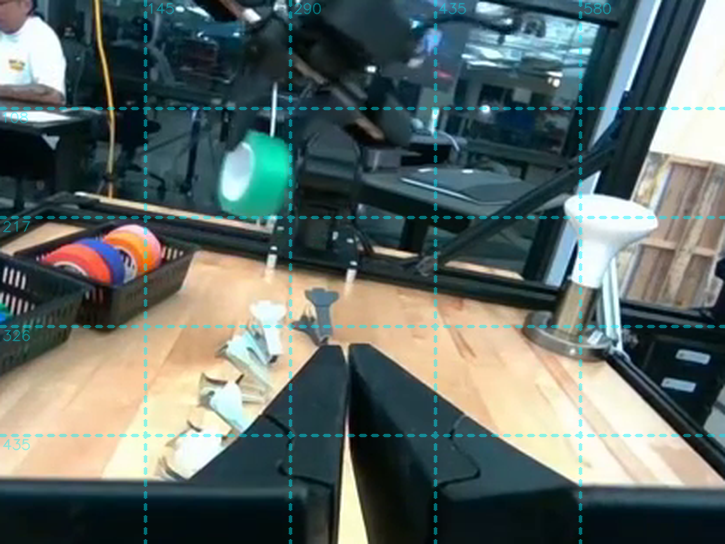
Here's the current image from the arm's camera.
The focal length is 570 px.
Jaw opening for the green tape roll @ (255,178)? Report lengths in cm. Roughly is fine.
5
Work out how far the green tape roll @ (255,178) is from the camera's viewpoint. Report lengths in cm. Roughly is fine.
39
